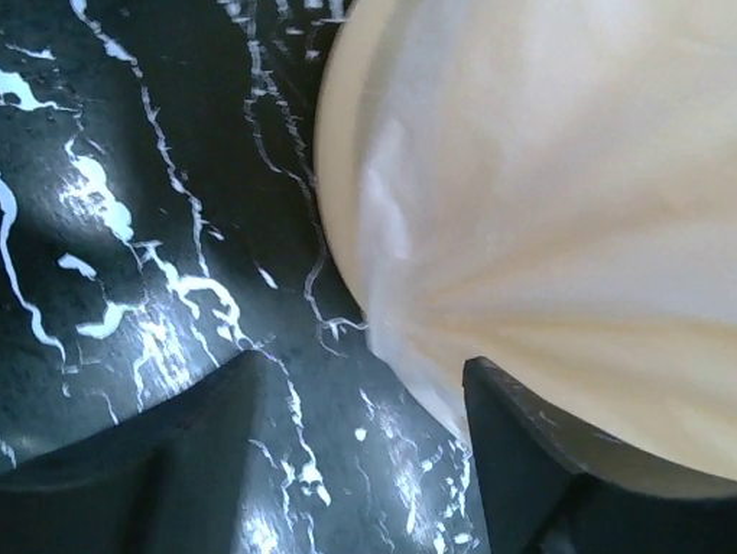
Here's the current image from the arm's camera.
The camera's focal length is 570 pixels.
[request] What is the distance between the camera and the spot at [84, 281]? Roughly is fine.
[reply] 7 in
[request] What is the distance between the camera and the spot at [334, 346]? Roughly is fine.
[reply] 10 in
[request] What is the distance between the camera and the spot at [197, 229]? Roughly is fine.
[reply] 8 in
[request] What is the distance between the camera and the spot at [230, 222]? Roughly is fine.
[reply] 8 in
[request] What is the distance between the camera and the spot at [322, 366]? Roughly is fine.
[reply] 10 in
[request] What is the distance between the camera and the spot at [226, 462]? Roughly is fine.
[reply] 4 in
